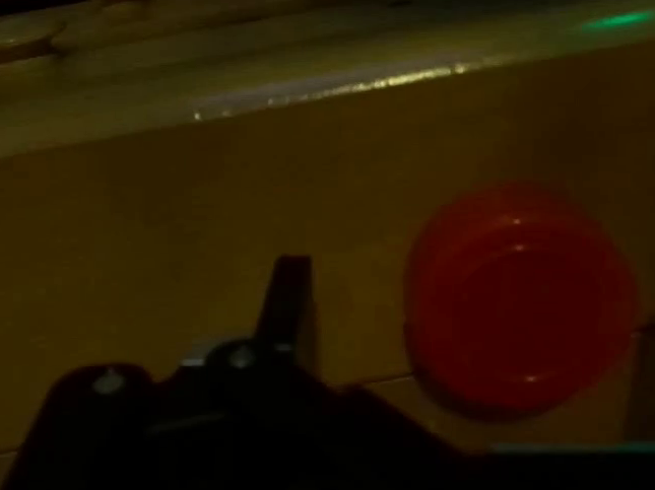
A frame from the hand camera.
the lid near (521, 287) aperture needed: 5.7 centimeters
